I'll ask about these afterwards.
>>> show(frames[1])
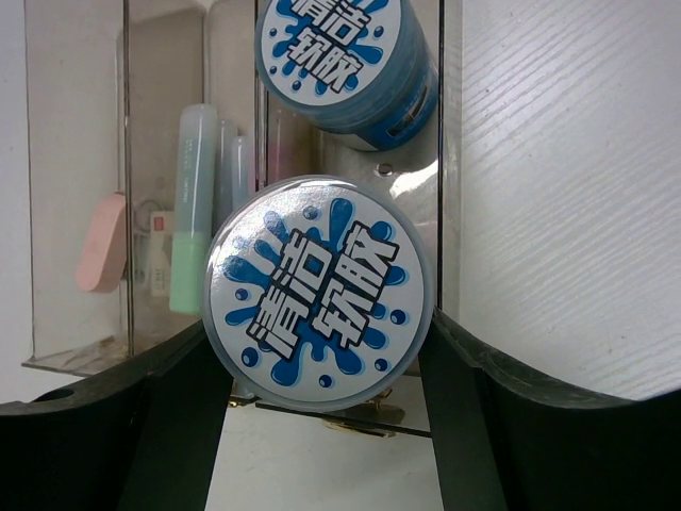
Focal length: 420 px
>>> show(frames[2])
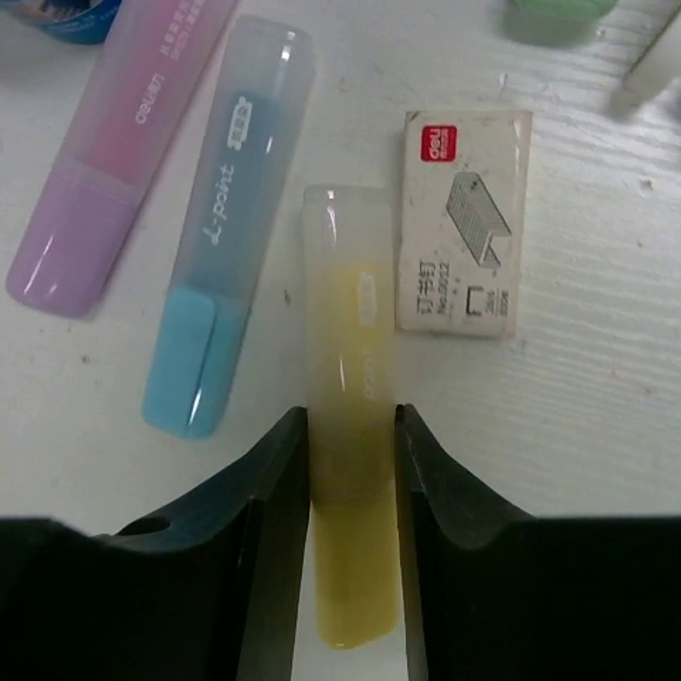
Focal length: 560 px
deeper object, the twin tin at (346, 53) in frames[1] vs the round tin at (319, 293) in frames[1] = The twin tin
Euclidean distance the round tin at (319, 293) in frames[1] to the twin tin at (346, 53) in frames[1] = 4 inches
